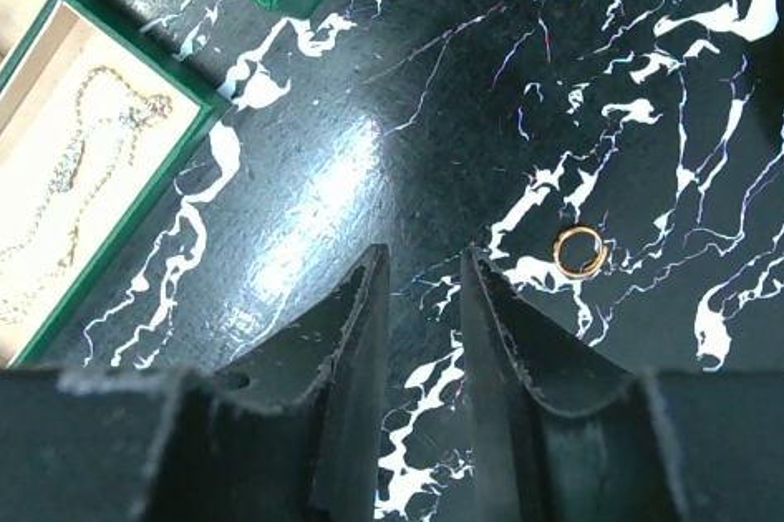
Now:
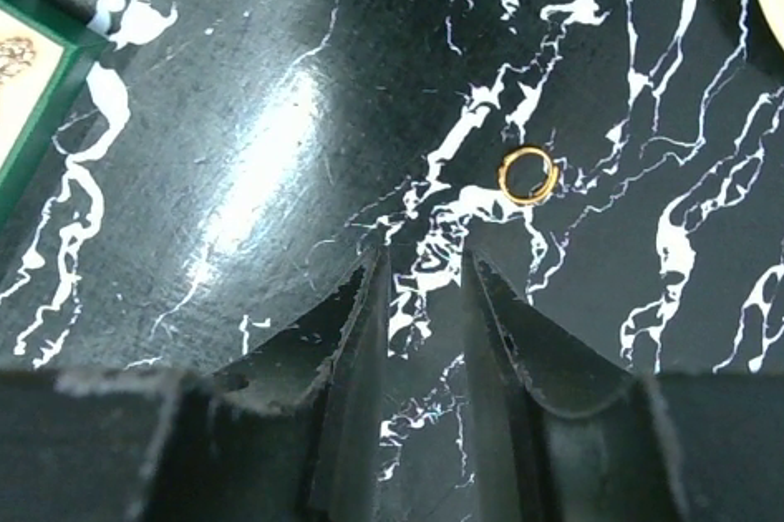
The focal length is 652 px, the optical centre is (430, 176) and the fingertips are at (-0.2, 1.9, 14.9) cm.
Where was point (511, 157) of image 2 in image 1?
[566, 234]
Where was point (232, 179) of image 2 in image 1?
[319, 230]
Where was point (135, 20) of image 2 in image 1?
[255, 88]
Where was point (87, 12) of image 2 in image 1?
[218, 79]
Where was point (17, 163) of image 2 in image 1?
[145, 199]
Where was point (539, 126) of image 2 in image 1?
[593, 209]
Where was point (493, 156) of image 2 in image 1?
[549, 232]
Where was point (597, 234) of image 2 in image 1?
[639, 312]
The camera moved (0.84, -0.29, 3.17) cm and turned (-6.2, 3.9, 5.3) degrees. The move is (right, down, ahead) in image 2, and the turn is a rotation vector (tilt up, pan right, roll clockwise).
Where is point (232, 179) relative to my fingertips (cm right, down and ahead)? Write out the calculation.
Match in image 1: (319, 230)
Lens distortion: small
Corrected for the turn = (319, 230) rotated by (6.2, -3.9, -5.3) degrees = (276, 172)
Parallax in x = 276 - 232 = 44 px
Pixels from centre = 276 - 430 = -154 px
Depth = (focal length * move right - pixels from centre * move ahead) / parallax = (652 * 0.84 - (-154) * 3.17) / 44 = (547.68 - (-488.18)) / 44 = 1035.86 / 44 = 23.5 cm
Right of the camera = (x - centre x) * depth / focal length = (232 - 430) * 23.5 / 652 = -7.1 cm
Down from the camera = (y - centre y) * depth / focal length = (179 - 176) * 23.5 / 652 = 0.1 cm
From the fingertips = (right, down, depth) - fingertips = (-7.1, 0.1, 23.5) - (-0.2, 1.9, 14.9) = (-6.9, -1.8, 8.6) cm
Between the fingers? no
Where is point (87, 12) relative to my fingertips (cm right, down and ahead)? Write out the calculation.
Match in image 1: (218, 79)
Lens distortion: small
Corrected for the turn = (218, 79) rotated by (6.2, -3.9, -5.3) degrees = (151, 25)
Parallax in x = 151 - 87 = 64 px
Pixels from centre = 151 - 430 = -279 px
Depth = (focal length * move right - pixels from centre * move ahead) / parallax = (652 * 0.84 - (-279) * 3.17) / 64 = (547.68 - (-884.43)) / 64 = 1432.11 / 64 = 22.4 cm
Right of the camera ≈ -12.0 cm
Down from the camera ≈ -5.7 cm
From the fingertips = (right, down, depth) - fingertips = (-12.0, -5.7, 22.4) - (-0.2, 1.9, 14.9) = (-11.8, -7.6, 7.5) cm
Between the fingers? no
